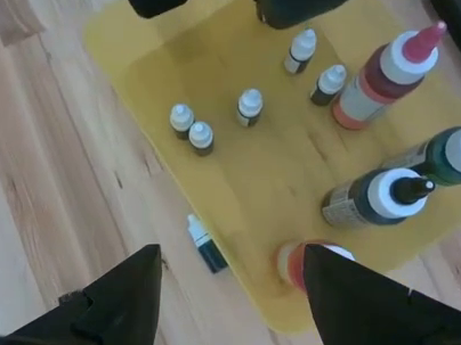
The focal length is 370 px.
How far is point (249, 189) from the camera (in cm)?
30.2
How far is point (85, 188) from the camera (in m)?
0.308
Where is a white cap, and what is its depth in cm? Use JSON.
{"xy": [306, 39], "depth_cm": 27.4}
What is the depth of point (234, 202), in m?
0.301
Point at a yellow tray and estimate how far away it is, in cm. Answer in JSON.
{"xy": [187, 57], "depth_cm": 32.0}
